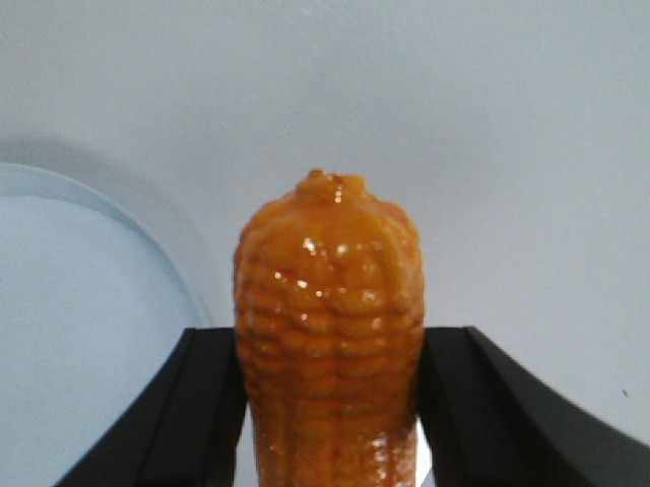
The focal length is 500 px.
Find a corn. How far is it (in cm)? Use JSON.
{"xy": [330, 283], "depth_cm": 9.2}
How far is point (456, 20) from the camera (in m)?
0.207
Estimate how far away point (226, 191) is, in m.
0.216
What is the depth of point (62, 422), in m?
0.225
